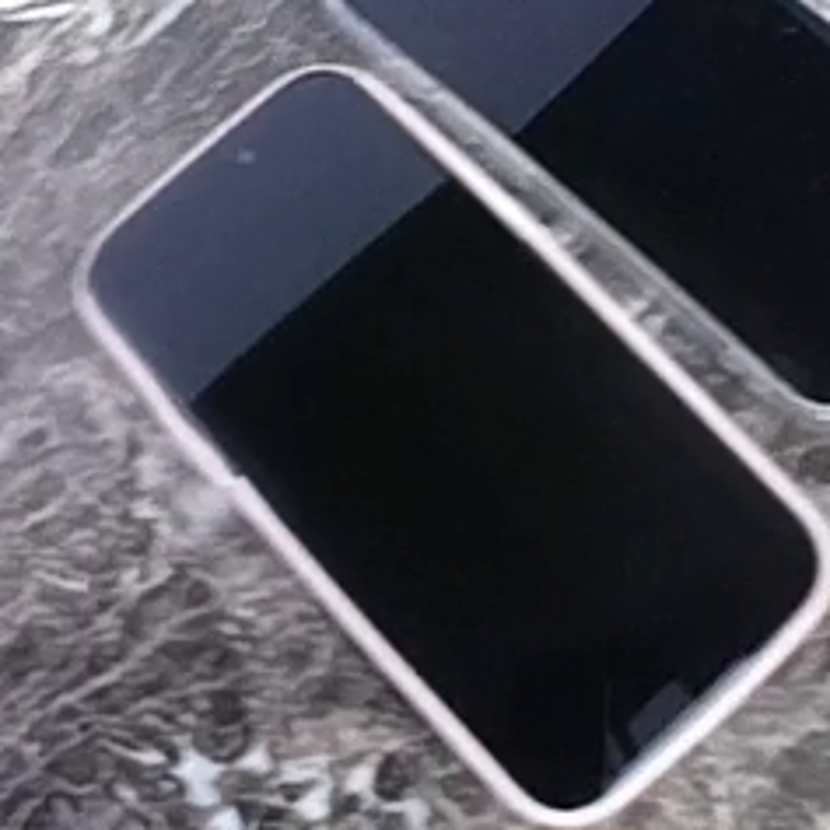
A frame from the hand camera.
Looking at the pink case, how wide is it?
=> about 7.6 cm
